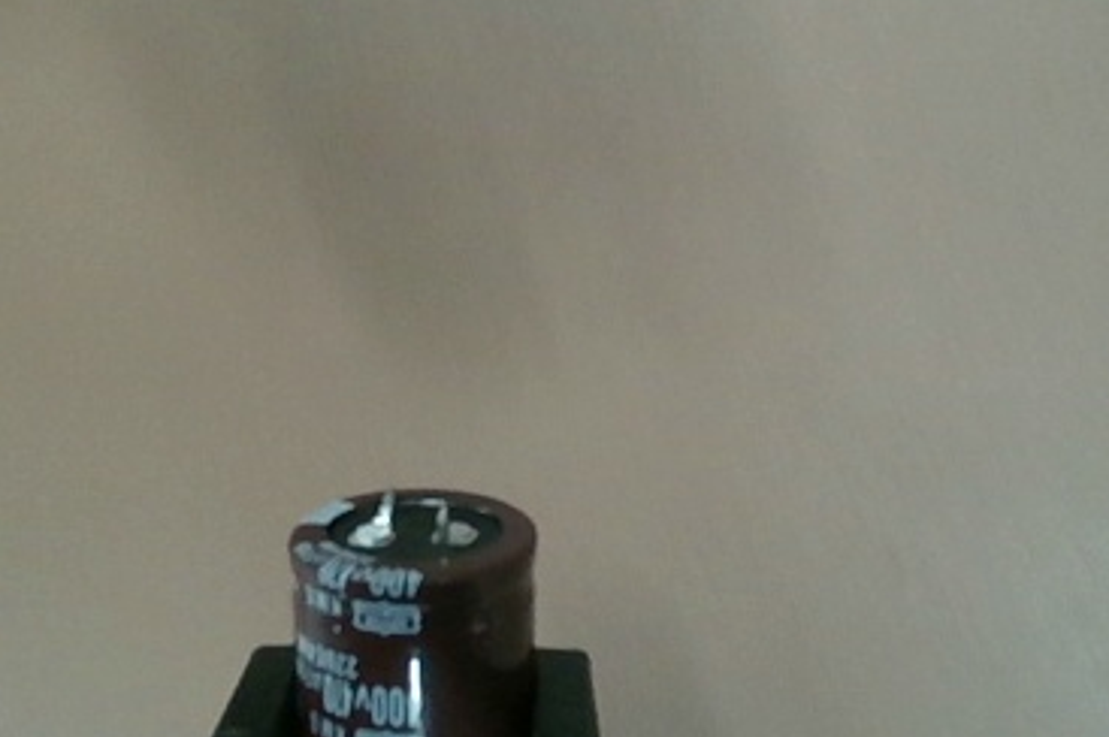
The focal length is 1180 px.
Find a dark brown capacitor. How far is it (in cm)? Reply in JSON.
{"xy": [412, 699], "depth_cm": 12.8}
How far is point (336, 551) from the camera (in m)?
0.132
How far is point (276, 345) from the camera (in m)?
0.273
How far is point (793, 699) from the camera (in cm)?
25.0
